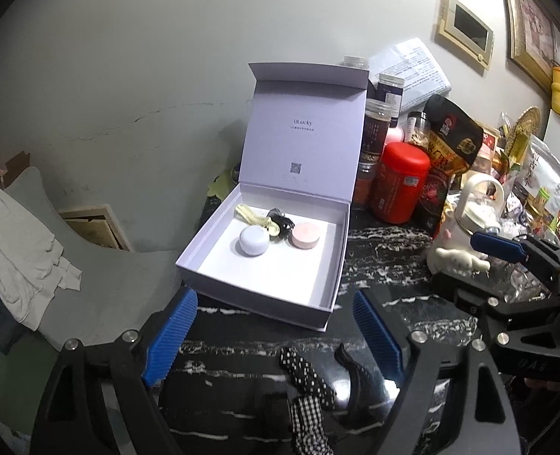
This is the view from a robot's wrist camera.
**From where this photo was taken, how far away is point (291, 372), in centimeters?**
23.3 cm

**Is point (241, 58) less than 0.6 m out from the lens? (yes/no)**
yes

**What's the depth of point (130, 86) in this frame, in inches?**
16.7 in

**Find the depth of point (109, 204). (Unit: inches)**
26.2 in

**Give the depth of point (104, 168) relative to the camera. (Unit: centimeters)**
57.2 cm

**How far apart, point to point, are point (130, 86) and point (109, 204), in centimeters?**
44.1 cm

